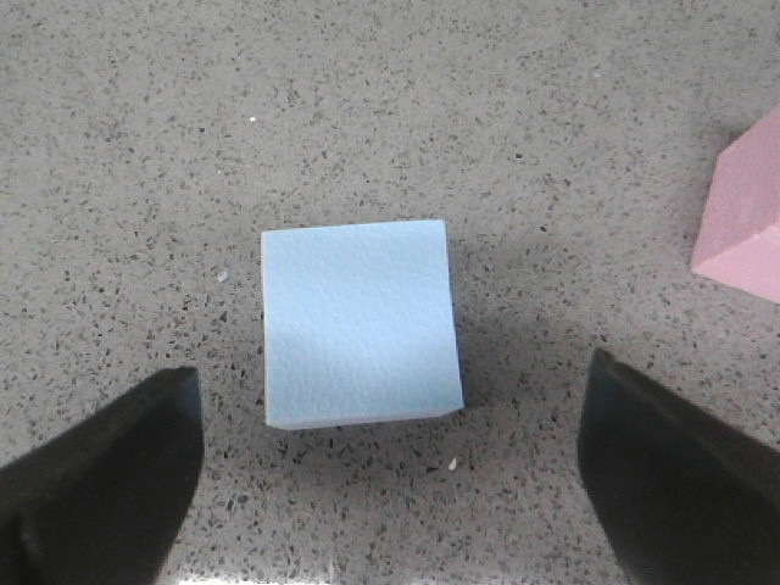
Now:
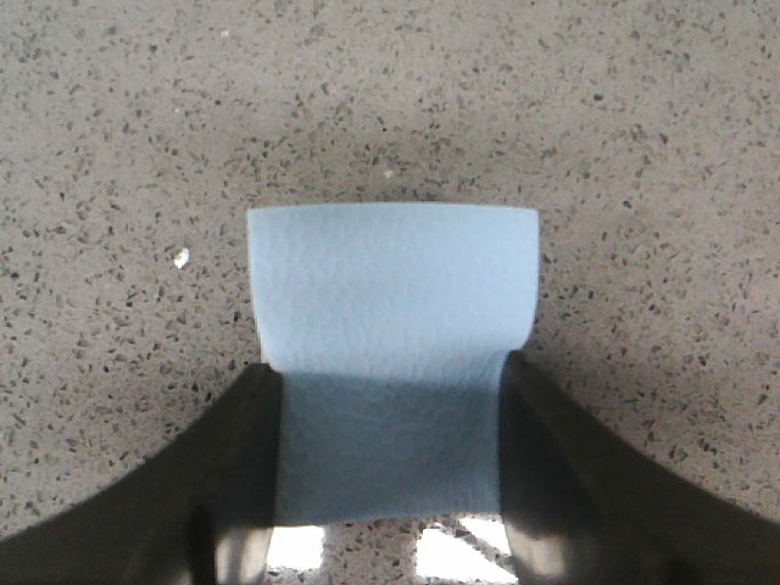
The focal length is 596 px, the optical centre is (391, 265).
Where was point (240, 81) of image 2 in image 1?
[264, 151]
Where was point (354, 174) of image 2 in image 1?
[346, 213]
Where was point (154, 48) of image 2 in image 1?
[202, 130]
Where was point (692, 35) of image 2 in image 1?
[584, 112]
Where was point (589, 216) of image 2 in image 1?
[516, 238]
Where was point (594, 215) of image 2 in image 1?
[519, 237]
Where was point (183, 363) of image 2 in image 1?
[224, 350]
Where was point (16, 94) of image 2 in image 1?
[104, 163]
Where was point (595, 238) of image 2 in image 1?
[521, 253]
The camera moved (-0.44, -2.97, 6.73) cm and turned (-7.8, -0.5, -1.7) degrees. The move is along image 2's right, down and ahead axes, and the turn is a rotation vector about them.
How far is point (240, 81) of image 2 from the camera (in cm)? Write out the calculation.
In image 1: (264, 151)
Lens distortion: small
With the camera's turn undone = (264, 151) rotated by (7.8, 0.5, 1.7) degrees = (270, 61)
Disparity in x = 270 - 240 = 30 px
Pixels from centre = 270 - 391 = -121 px
Depth = (focal length * move right - pixels from centre * move ahead) / disparity = (596 * (-0.44) - (-121) * 6.73) / 30 = (-262.24 - (-814.33)) / 30 = 552.09 / 30 = 18.4 cm
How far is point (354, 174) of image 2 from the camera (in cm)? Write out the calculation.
In image 1: (346, 213)
Lens distortion: small
With the camera's turn undone = (346, 213) rotated by (7.8, 0.5, 1.7) degrees = (353, 129)
Disparity in y = 129 - 174 = -45 px
Pixels from centre = 129 - 265 = -136 px
Depth = (focal length * move down - pixels from centre * move ahead) / disparity = (596 * (-2.97) - (-136) * 6.73) / (-45) = (-1770.12 - (-915.28)) / (-45) = -854.84 / (-45) = 19.0 cm
